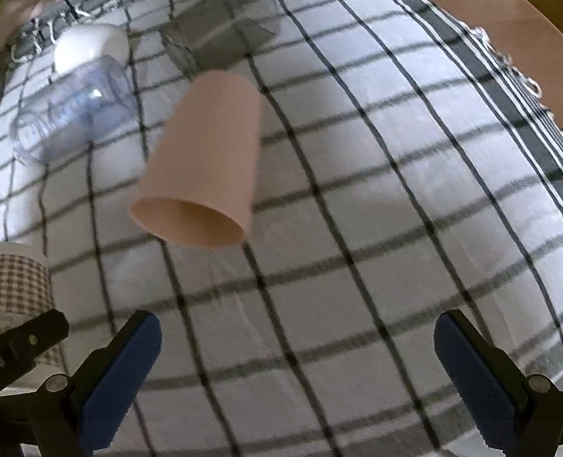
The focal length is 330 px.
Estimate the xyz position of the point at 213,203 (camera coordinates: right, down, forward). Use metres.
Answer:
(-0.034, -0.013, 0.164)

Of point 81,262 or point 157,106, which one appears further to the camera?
point 157,106

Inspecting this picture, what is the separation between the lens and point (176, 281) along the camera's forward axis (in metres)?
0.218

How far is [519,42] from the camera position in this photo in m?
0.265

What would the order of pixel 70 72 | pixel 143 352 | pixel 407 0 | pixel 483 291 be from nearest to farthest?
1. pixel 143 352
2. pixel 483 291
3. pixel 70 72
4. pixel 407 0

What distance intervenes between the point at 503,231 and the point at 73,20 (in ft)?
1.926

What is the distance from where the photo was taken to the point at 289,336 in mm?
198

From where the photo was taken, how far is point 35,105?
0.222m

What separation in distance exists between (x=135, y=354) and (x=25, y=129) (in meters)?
0.259

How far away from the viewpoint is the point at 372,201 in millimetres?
220

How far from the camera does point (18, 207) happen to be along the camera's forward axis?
0.262m

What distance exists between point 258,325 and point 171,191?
0.098m

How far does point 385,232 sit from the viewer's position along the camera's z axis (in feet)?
0.695

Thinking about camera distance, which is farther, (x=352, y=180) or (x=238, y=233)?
(x=352, y=180)

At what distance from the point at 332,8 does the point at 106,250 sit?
319 millimetres

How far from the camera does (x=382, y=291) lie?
199mm

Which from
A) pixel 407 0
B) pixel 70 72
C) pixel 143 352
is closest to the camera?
pixel 143 352

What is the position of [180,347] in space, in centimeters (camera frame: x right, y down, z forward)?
(-6.7, 7.8, 20.3)

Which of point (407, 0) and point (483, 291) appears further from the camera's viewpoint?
point (407, 0)

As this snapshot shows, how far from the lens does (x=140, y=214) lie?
0.627 feet

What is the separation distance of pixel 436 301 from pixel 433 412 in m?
0.073

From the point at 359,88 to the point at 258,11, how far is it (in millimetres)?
116

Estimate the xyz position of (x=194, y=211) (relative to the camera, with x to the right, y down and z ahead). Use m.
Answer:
(-0.058, -0.011, 0.217)
